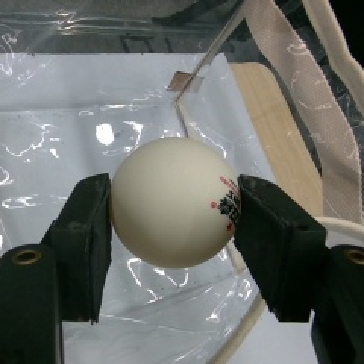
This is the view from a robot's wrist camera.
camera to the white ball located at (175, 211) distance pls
Looks like 7.9 centimeters.
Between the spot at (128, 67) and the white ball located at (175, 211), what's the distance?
~32.6 centimeters
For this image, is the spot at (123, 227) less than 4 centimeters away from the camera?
no
